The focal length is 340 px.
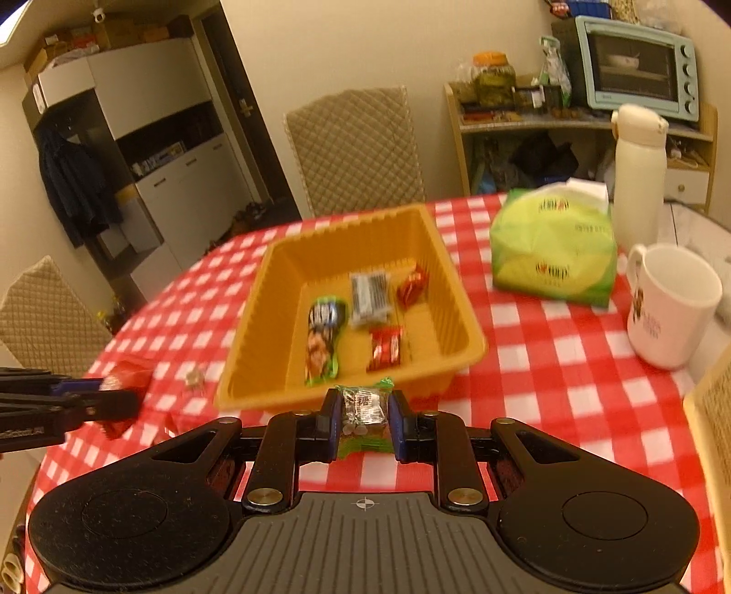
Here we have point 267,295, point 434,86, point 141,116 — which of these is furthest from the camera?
point 141,116

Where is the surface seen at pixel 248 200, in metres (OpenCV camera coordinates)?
(-1.143, -1.129, 3.076)

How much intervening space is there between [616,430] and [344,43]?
1360mm

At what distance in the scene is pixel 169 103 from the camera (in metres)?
2.00

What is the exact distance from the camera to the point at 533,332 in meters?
0.30

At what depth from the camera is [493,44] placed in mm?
852

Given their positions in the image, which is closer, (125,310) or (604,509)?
(604,509)

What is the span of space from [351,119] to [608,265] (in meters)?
1.00

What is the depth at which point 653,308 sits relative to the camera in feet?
0.66

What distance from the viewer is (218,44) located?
219.5 cm

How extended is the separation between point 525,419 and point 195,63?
345.9cm

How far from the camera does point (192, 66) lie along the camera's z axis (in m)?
2.13

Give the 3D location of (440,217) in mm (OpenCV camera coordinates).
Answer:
(119, -156, 517)

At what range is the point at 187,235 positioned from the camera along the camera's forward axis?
7.699 ft

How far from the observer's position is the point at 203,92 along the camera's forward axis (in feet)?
7.69

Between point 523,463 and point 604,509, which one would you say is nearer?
point 604,509

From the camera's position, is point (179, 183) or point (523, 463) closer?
point (523, 463)

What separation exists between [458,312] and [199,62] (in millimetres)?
3396

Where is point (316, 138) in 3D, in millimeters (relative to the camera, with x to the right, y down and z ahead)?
(-166, -609, 1054)

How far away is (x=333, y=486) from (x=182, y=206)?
2.63m

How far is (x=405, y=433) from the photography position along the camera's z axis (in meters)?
0.09

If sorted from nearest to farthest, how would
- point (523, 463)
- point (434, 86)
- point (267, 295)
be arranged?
point (523, 463), point (267, 295), point (434, 86)

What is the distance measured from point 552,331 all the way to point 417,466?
18.0 centimetres
